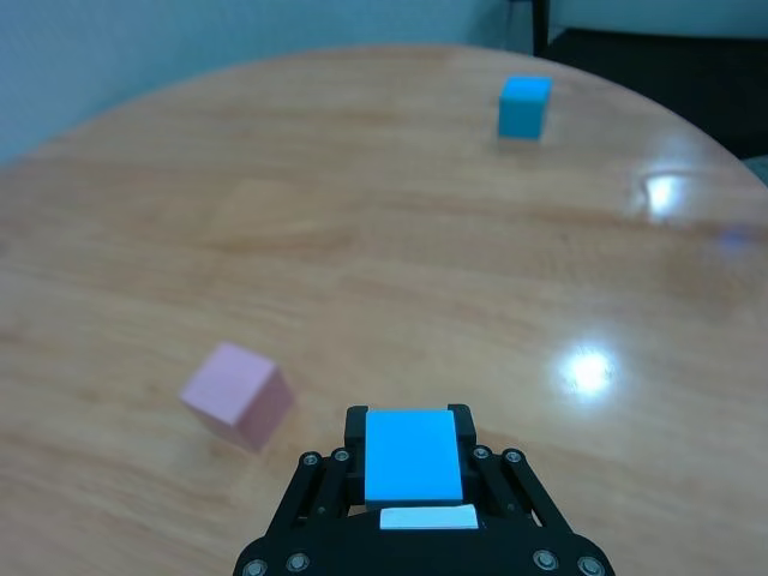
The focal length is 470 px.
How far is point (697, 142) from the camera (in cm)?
30.4
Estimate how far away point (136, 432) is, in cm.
21.6
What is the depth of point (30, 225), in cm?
34.3
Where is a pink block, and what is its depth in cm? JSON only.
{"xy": [238, 393], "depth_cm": 18.7}
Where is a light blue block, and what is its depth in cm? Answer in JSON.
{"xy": [523, 99], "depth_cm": 31.1}
